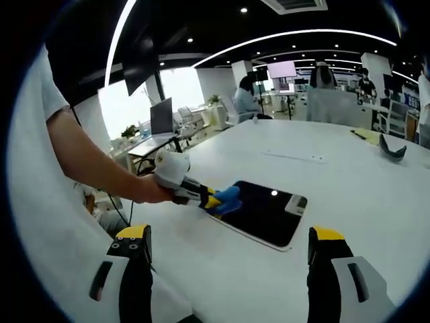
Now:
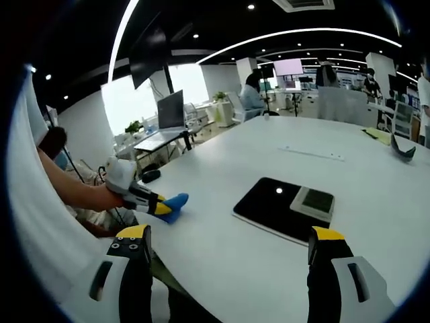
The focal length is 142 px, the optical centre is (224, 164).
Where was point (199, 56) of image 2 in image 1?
[194, 60]
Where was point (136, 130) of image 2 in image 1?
[132, 134]
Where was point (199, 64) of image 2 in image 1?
[195, 67]
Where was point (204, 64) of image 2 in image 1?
[200, 68]
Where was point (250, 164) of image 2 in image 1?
[232, 168]
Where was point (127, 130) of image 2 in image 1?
[123, 135]
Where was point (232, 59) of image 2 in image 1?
[228, 62]
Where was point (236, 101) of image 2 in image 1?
[229, 105]
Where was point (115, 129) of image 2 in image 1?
[112, 134]
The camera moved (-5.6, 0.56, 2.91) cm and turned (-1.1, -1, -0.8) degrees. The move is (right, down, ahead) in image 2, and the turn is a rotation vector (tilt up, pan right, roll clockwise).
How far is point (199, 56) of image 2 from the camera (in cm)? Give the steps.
In image 1: (194, 60)
Lens distortion: too large to triangulate
Estimated depth ≈ 433.7 cm
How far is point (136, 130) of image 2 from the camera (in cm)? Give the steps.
In image 1: (132, 134)
Lens distortion: too large to triangulate
Estimated depth ≈ 252.3 cm
